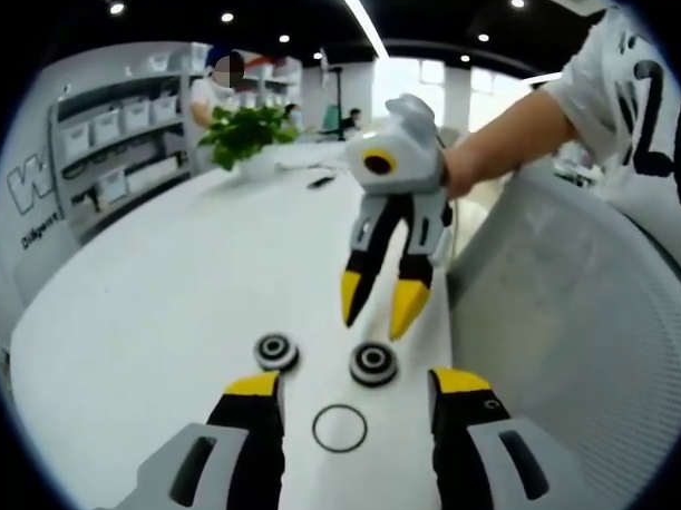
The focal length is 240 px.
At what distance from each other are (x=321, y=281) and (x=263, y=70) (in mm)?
3734

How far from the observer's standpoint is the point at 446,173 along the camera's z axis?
220 millimetres

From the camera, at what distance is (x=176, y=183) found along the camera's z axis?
7.091ft

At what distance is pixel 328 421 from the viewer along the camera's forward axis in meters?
0.157

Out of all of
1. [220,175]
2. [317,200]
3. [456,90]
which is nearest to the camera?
[317,200]

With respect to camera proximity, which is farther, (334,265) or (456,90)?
(456,90)

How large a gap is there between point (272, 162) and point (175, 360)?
77.1 cm

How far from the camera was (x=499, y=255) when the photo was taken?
0.242 metres

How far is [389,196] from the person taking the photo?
0.714 ft

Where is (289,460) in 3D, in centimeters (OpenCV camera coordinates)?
(-4.2, 15.5, 12.7)

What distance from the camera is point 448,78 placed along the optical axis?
11.773ft

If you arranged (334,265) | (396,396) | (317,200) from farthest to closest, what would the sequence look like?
(317,200)
(334,265)
(396,396)

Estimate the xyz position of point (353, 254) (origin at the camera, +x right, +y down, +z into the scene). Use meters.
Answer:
(0.012, -0.001, 0.217)

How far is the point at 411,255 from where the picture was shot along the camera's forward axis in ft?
0.593

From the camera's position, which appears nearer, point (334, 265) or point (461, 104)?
point (334, 265)

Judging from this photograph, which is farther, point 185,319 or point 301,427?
point 185,319

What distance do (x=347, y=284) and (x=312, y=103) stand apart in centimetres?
526.4

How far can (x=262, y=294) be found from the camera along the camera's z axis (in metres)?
0.292

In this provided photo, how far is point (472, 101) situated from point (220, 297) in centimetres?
556.5

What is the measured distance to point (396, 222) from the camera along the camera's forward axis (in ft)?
0.744

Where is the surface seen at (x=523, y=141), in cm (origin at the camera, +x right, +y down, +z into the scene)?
(21.4, -13.8, 19.5)

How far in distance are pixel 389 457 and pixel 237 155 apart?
2.790ft

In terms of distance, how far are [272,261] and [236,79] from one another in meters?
3.348
